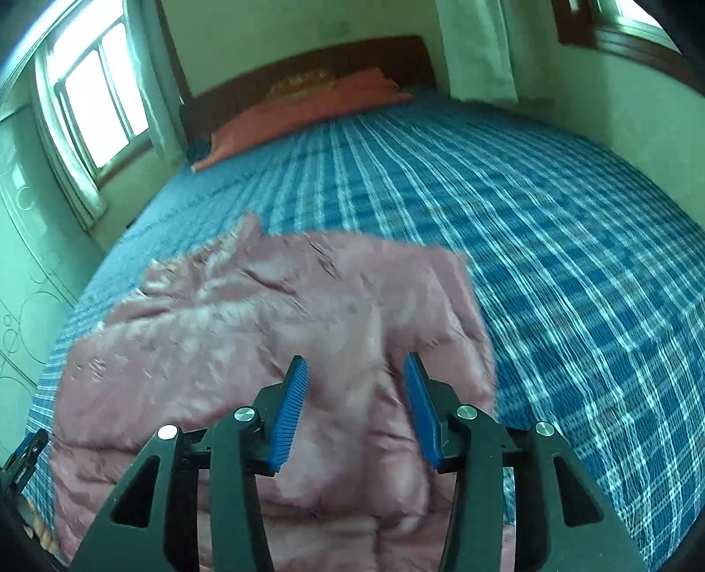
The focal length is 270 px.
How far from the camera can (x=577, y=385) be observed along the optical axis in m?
0.135

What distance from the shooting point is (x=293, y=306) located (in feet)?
0.725

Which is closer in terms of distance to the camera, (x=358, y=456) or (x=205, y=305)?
(x=358, y=456)

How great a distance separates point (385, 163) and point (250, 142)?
2.669 ft

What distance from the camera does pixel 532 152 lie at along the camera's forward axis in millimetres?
381

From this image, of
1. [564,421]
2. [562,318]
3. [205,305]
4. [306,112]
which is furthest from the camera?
[306,112]

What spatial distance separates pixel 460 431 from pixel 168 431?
91 mm

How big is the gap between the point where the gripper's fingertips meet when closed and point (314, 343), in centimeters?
6.5

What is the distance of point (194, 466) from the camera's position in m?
0.061

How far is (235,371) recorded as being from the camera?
0.592 feet

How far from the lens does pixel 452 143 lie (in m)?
0.462

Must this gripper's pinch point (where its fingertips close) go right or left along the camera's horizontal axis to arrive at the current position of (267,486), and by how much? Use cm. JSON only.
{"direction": "left", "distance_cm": 4.9}

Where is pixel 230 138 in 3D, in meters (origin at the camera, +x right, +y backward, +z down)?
(-0.566, -0.991, -0.711)

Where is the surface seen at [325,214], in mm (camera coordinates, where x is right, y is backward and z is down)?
(-40, -359, -110)

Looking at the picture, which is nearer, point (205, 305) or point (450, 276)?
point (450, 276)

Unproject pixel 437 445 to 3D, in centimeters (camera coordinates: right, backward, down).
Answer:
(2.4, -6.7, 4.3)

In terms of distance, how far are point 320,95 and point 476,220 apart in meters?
1.035

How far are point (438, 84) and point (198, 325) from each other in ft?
5.399

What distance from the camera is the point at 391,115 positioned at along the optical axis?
0.753m

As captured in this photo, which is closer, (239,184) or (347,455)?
(347,455)

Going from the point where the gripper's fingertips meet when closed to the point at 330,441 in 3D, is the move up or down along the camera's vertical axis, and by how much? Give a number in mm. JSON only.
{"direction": "down", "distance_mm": 44}

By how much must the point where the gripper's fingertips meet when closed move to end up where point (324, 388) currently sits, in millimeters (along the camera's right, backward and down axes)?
(-20, -29, 21)

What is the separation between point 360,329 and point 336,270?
7.7 cm

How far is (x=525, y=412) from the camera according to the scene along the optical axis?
0.139 m

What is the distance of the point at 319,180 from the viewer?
457 millimetres

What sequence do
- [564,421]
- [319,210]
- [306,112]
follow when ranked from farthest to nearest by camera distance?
[306,112] > [319,210] > [564,421]
